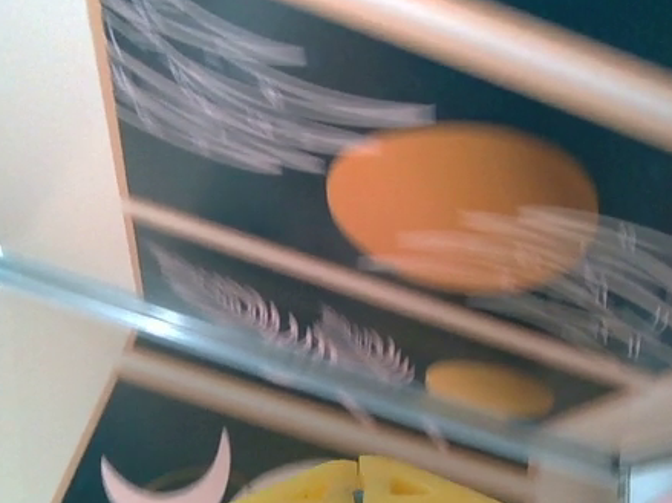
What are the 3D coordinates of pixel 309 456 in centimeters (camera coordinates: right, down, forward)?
(-3.6, 28.7, 83.7)

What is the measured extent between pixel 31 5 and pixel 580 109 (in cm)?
38.8

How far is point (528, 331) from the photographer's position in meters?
0.65

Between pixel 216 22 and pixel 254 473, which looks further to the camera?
pixel 254 473

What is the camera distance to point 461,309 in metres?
0.65

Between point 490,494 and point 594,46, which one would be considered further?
point 490,494

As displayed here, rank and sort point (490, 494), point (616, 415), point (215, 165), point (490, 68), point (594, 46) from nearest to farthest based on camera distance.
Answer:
1. point (594, 46)
2. point (490, 68)
3. point (215, 165)
4. point (616, 415)
5. point (490, 494)

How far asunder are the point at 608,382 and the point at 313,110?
1.640 feet

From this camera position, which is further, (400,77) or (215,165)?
(215,165)

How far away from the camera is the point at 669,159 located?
0.40 metres

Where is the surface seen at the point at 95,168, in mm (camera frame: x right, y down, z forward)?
(-237, -81, 600)

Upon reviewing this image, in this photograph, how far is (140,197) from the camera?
2.055ft

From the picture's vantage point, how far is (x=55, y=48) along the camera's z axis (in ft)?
1.54

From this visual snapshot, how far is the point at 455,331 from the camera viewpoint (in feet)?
2.28

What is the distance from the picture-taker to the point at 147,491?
77.1 centimetres

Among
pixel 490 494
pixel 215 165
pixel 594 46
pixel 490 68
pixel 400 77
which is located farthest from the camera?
pixel 490 494

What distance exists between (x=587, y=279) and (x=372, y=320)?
10.50 inches

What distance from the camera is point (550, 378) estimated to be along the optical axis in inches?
29.04

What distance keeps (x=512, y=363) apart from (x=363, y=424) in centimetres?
25.5

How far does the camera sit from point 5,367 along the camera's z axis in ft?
2.62

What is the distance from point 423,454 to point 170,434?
35.9 centimetres

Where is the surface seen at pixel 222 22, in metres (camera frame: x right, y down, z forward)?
(-0.075, -0.151, 0.404)

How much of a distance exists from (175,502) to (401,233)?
1.591ft
